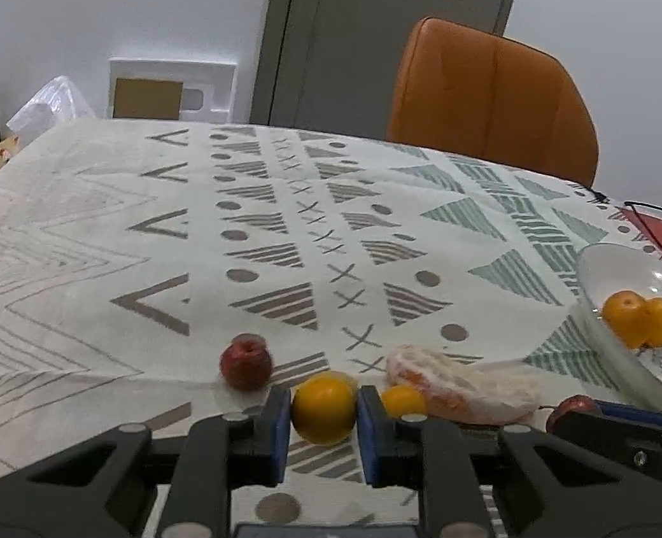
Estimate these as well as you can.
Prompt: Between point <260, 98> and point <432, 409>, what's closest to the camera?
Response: point <432, 409>

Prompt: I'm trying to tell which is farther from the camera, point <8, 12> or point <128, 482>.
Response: point <8, 12>

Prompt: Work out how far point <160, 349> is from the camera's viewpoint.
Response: around 22.5 cm

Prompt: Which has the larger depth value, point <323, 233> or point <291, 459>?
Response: point <323, 233>

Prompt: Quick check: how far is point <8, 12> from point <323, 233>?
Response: around 170.5 cm

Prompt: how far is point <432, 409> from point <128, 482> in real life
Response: around 17.2 cm

